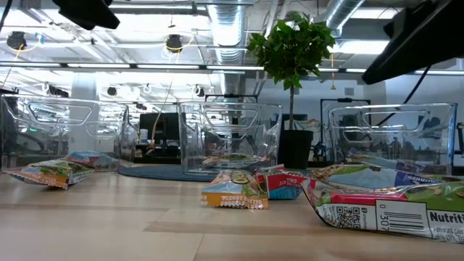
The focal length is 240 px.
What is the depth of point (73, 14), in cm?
26.5
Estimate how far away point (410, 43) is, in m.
0.172
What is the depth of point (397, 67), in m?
0.179
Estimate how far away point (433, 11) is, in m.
0.214
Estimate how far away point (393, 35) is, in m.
0.274
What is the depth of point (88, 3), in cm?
26.2
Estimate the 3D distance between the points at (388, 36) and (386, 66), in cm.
13.2
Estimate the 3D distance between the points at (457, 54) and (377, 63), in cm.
5.8
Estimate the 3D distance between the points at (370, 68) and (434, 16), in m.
0.058
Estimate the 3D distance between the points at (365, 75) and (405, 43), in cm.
4.5
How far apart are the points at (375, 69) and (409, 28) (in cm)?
4.8
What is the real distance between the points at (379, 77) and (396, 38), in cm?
4.1
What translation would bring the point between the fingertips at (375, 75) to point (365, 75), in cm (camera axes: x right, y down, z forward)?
0.1, -0.4, 1.6
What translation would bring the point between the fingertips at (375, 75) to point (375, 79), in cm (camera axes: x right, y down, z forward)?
0.9, 0.0, 1.5
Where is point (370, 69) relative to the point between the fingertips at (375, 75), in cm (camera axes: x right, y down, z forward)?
0.5, -0.9, 1.5
